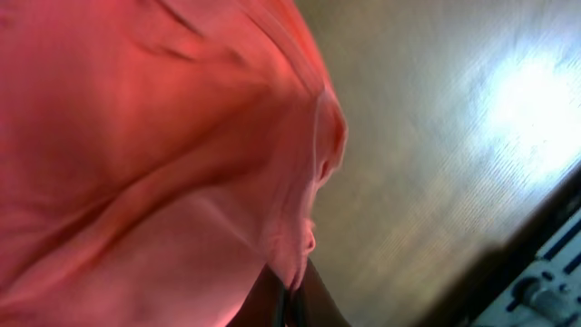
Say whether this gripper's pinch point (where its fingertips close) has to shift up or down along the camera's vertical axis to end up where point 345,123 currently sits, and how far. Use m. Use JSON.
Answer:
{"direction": "up", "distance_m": 0.069}

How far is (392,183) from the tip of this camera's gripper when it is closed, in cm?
19.9

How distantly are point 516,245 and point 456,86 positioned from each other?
155 millimetres

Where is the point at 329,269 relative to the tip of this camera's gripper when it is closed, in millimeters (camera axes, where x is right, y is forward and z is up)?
(41, 192, -69)

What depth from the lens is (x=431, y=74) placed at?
0.825 feet

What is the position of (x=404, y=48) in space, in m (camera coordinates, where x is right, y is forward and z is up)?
(0.100, 0.251, 0.097)

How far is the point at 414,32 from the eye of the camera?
0.25m

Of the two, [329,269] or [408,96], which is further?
[329,269]

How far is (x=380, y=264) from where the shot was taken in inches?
11.07

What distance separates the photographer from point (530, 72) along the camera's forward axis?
24.4 cm

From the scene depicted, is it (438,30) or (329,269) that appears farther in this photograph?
(329,269)

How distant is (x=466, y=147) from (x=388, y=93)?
84 mm

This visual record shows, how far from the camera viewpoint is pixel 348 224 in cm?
27.8

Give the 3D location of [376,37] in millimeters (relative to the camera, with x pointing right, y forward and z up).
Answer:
(76, 252, 107)

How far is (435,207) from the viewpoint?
0.27 m

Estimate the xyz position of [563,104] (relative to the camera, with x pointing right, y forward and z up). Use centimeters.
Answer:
(23.1, 24.5, 4.9)

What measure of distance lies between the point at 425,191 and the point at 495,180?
0.198ft

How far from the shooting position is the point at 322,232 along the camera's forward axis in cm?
28.2

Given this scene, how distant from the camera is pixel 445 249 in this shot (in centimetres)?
27.2

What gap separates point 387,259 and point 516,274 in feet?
0.34

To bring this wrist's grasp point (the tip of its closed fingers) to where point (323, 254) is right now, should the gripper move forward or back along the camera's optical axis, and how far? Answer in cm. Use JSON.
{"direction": "forward", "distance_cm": 19.0}

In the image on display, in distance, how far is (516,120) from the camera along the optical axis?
0.820 feet

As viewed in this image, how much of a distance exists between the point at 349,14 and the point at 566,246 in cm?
26.5

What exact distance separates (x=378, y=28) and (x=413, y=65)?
1.73 inches

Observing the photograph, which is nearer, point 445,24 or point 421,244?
point 445,24
